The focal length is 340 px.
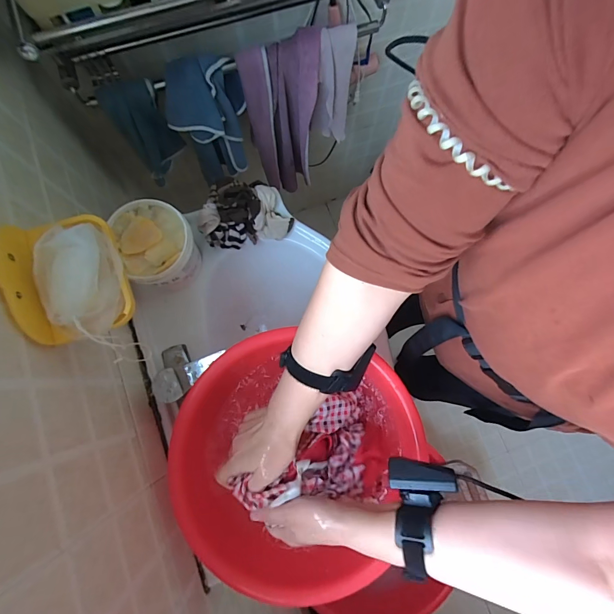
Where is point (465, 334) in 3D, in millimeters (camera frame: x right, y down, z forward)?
(184, 32, 399)

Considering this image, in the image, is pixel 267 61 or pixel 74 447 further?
pixel 267 61

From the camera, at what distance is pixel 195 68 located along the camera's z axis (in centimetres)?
58.5

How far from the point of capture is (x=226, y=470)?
1.409 feet

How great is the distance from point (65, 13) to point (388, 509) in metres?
0.75

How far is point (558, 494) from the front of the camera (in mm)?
1181

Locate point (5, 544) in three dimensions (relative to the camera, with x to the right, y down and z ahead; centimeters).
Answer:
(-22.1, 17.4, 25.1)

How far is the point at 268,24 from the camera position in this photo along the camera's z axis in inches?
25.01

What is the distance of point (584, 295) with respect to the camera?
0.721 feet

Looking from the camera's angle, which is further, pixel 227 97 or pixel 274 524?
pixel 227 97

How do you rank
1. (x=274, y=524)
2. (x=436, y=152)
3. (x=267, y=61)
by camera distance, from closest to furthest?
(x=436, y=152)
(x=274, y=524)
(x=267, y=61)

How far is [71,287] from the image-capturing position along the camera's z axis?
35.0cm

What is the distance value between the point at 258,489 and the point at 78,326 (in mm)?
271

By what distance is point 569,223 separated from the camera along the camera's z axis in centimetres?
19.4

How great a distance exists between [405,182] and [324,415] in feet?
1.13

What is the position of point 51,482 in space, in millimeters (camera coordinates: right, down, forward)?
(-229, 158, 307)

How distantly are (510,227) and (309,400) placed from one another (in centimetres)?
25.8

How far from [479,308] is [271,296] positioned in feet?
1.43

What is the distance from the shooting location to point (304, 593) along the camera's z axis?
1.427ft

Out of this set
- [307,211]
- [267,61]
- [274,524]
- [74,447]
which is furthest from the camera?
[307,211]

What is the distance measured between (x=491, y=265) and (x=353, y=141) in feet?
3.17

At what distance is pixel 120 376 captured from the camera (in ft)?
1.60

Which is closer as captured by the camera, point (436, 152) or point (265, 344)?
point (436, 152)
